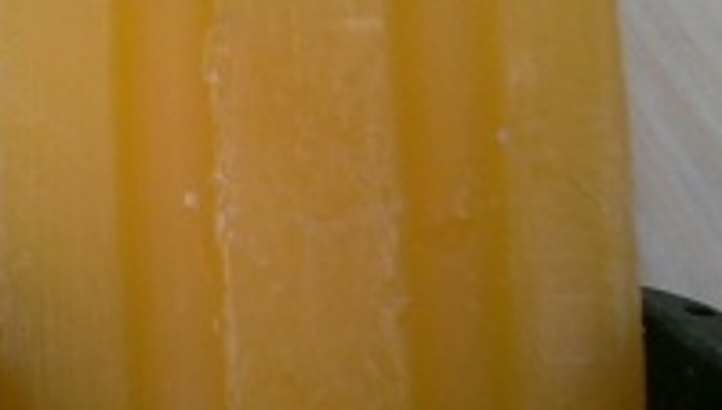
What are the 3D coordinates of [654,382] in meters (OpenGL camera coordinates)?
(0.029, -0.018, -0.086)

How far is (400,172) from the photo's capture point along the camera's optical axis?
0.294 ft

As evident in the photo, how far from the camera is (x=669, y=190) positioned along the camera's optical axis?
12.7 cm

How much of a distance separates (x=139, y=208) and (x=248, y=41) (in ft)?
0.072

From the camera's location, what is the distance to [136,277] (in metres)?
0.084

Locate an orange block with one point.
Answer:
(313,317)

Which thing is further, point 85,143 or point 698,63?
point 698,63

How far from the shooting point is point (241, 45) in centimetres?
8.7

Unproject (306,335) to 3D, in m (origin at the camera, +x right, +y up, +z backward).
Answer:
(-0.006, -0.014, -0.085)

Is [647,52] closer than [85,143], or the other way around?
[85,143]

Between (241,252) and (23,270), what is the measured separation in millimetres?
24

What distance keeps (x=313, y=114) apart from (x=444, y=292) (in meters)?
0.024

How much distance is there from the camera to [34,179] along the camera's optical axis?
8.3cm

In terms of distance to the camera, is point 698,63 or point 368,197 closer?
point 368,197

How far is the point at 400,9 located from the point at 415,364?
0.039 meters

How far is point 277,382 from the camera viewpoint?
0.274ft

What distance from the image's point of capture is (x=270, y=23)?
0.087m

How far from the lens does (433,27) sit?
0.306ft
